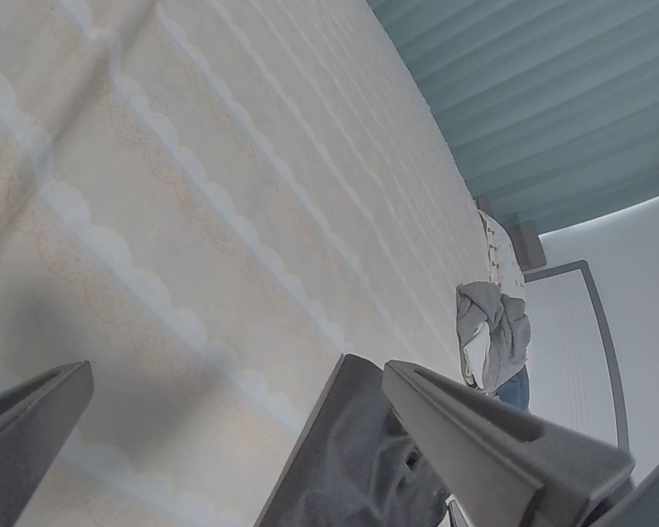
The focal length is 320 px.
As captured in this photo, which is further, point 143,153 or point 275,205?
point 275,205

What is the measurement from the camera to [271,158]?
242 millimetres

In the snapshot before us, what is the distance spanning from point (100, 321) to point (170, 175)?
9.0cm

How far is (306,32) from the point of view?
37.6 cm

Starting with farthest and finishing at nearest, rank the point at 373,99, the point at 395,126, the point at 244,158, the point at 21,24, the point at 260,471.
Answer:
the point at 395,126 → the point at 373,99 → the point at 244,158 → the point at 260,471 → the point at 21,24

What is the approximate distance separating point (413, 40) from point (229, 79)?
1.46m

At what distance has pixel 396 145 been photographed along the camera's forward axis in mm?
571

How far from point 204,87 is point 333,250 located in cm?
17.6

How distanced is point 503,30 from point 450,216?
104.9cm

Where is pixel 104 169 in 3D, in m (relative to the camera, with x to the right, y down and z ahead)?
(-0.109, -0.045, 0.125)

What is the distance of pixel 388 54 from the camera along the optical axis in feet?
2.85

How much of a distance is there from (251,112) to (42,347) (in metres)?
0.22

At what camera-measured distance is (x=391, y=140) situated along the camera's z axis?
1.817 feet

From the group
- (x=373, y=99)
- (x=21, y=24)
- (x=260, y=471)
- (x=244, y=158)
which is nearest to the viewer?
(x=21, y=24)

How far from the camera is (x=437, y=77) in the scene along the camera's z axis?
1.38 m

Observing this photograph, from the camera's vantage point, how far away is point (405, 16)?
120.7 centimetres

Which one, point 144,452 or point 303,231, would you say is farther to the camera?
point 303,231

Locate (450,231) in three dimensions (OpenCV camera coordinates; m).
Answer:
(0.300, -0.072, 0.791)

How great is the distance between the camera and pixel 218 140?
0.646ft

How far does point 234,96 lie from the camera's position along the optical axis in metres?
0.22

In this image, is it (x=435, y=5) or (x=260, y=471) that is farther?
(x=435, y=5)

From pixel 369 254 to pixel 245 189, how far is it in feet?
0.59

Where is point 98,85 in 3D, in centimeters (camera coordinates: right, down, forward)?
(-12.0, -9.6, 12.3)
